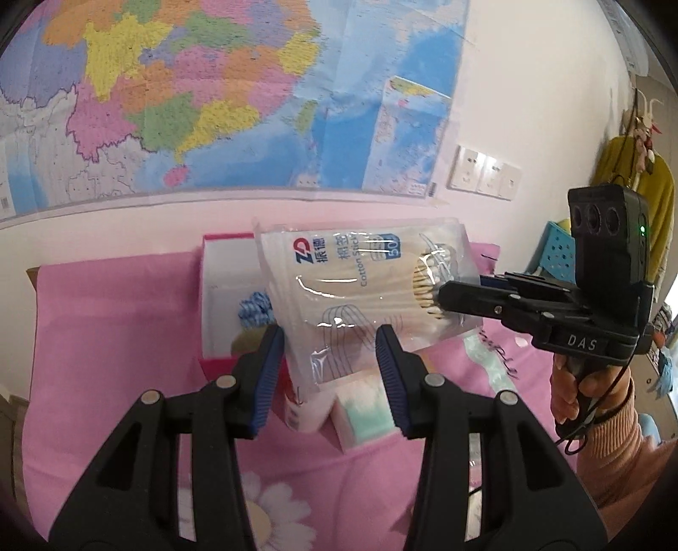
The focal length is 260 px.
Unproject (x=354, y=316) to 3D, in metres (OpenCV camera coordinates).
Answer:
(0.012, 0.025, 0.125)

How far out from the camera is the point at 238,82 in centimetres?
24.1

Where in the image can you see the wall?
[544,92]

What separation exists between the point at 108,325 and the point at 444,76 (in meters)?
0.64

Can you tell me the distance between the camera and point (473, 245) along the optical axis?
0.55m

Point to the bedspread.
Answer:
[106,339]

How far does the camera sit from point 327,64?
25.7cm

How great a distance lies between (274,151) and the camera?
314 mm

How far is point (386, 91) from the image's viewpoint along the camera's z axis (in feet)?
0.99

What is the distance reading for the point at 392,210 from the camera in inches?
17.15

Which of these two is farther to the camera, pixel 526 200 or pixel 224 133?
pixel 526 200

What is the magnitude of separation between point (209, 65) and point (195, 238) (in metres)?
0.24

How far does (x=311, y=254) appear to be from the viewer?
0.420 ft

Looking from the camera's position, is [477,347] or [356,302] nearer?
[356,302]

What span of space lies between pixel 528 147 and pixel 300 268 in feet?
2.12

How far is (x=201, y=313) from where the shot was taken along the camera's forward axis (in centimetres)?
22.6

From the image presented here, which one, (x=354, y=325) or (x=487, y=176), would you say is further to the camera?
(x=487, y=176)

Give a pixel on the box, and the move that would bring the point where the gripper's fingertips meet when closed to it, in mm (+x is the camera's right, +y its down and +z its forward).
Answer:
(220, 280), offset (-156, -14, 226)

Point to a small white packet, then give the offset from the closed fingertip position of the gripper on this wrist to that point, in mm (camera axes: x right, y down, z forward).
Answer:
[305,409], offset (-19, 85, 64)

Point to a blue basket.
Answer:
(555, 250)

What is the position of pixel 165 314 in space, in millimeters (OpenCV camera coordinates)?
(-235, 70, 319)

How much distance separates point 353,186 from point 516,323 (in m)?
0.32
